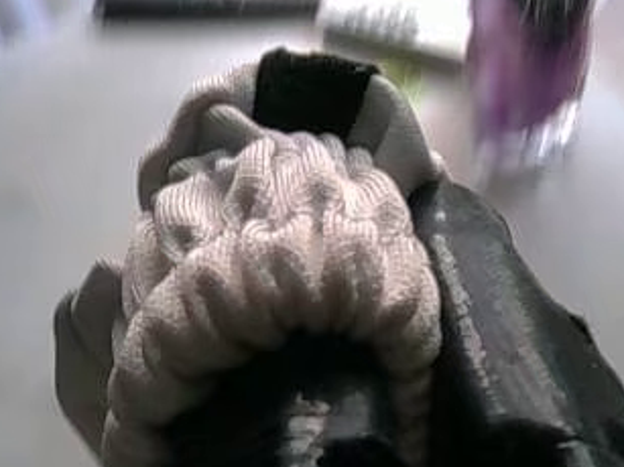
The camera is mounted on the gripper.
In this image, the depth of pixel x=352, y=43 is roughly 21 inches.
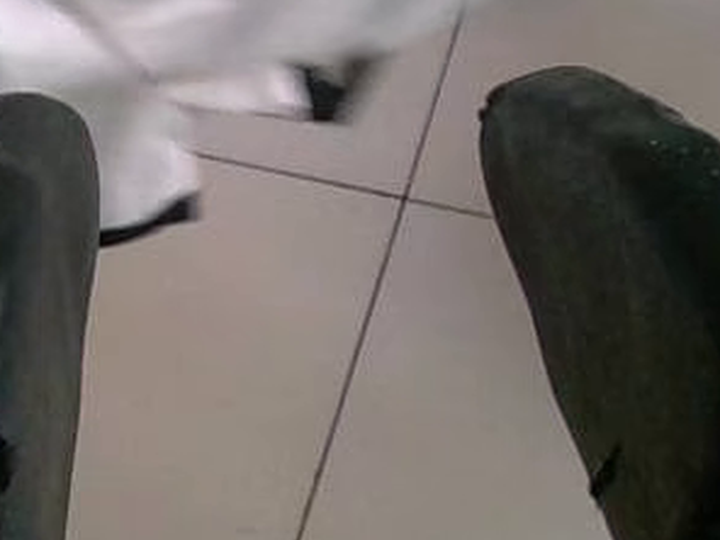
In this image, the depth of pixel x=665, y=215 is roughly 3 inches.
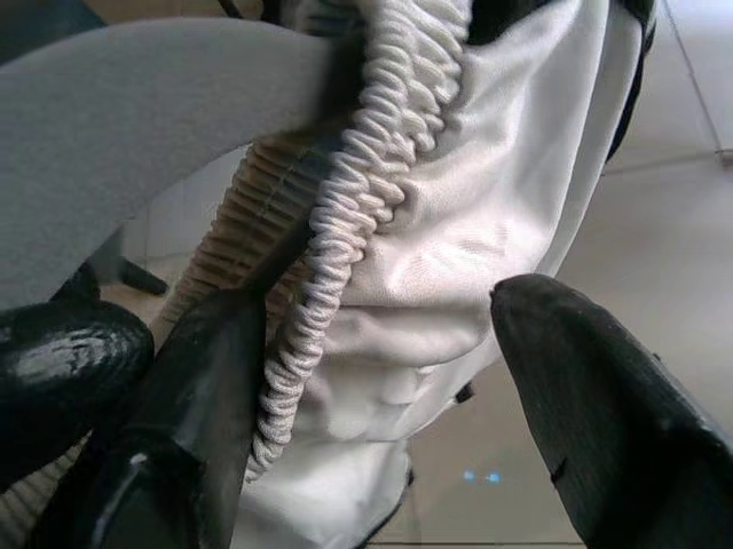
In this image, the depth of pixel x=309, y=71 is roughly 4 inches.
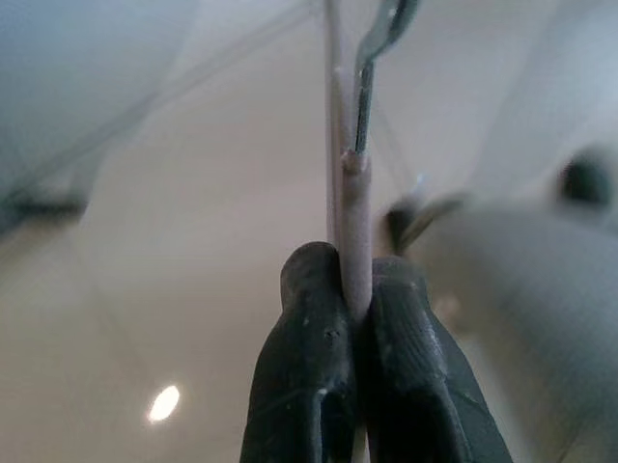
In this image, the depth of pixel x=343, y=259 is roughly 3 inches.
